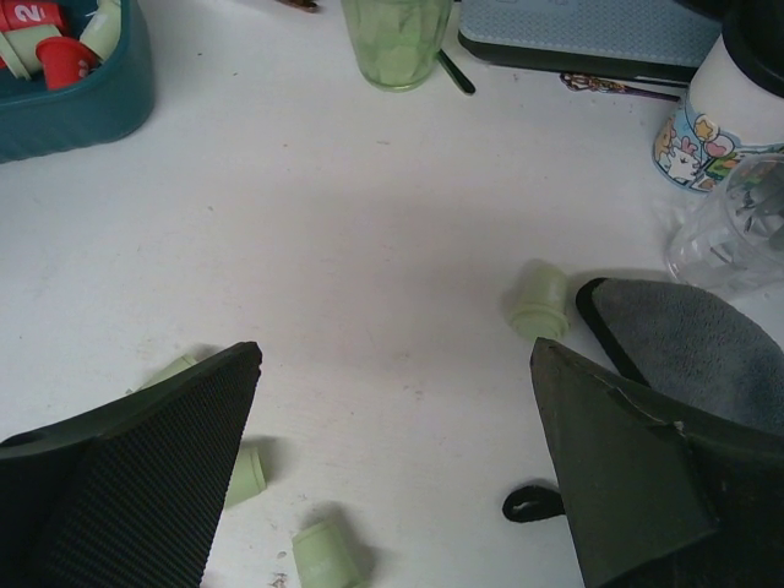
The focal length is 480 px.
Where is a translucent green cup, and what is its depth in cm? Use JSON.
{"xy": [396, 36], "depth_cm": 32.1}
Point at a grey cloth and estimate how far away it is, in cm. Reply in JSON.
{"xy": [698, 352], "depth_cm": 24.8}
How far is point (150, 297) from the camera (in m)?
0.317
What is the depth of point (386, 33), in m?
0.319
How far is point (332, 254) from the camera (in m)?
0.328
